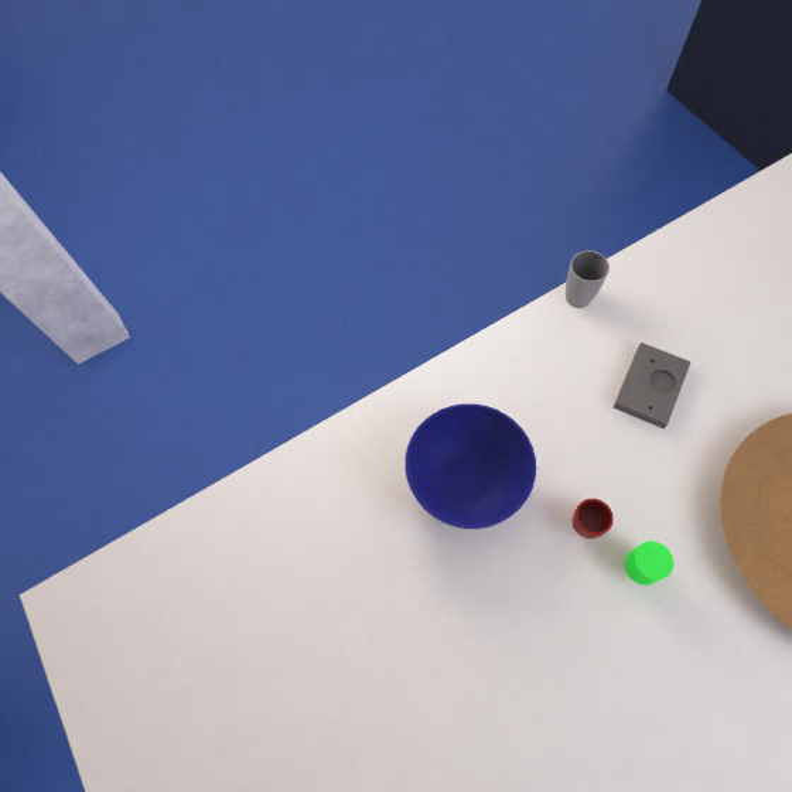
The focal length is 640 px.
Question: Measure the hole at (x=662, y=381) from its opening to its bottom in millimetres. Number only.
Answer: 5

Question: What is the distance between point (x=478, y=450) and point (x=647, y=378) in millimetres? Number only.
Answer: 226

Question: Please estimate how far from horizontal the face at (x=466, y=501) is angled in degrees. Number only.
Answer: 7

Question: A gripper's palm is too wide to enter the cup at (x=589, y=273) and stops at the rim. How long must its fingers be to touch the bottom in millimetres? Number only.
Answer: 65

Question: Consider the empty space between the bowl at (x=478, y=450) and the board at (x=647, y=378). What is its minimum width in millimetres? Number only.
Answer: 136

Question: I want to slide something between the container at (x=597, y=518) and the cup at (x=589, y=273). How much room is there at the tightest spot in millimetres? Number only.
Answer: 260

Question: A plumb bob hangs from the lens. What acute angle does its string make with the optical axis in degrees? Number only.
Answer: 25

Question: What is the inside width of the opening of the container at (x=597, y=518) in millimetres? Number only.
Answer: 35

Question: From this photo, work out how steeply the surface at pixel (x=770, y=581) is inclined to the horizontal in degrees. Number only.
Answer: 24

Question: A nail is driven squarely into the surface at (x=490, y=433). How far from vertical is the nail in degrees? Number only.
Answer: 55

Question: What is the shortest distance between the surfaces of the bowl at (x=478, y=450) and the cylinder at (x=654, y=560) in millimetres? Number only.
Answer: 123

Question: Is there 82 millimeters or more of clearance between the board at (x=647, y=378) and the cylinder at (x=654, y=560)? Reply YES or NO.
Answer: YES

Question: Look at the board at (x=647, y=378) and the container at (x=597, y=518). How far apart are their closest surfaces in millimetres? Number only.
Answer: 127

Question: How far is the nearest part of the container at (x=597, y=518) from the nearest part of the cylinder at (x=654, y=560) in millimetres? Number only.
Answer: 32

